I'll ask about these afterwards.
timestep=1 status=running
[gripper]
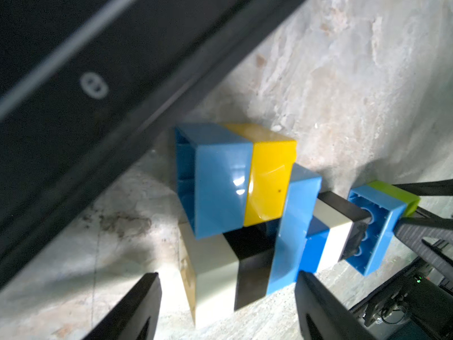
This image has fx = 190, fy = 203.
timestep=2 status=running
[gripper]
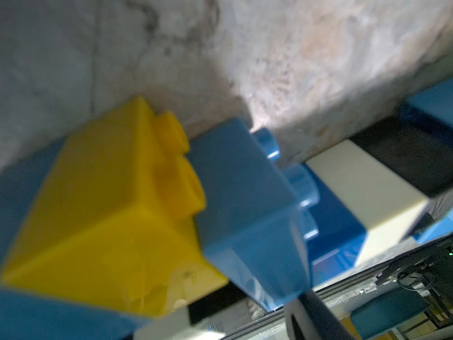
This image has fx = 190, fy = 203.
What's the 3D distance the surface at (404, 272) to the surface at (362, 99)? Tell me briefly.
37.9 centimeters or so.

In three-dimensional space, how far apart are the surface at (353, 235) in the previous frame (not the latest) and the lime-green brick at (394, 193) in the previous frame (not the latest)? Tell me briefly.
Roughly 7.2 centimeters in a straight line.

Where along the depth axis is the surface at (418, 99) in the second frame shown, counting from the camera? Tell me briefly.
7.2 centimeters or so.

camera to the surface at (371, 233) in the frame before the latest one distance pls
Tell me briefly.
It's about 14.9 centimeters away.

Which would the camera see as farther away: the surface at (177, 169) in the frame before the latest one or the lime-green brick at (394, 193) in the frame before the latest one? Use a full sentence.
The lime-green brick at (394, 193) in the frame before the latest one sits farther back.

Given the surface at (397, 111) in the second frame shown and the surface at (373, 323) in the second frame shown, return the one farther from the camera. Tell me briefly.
the surface at (373, 323) in the second frame shown

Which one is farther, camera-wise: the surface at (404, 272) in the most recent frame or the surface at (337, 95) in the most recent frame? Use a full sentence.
The farther one is the surface at (404, 272) in the most recent frame.

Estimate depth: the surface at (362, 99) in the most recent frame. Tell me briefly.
6.7 centimeters.

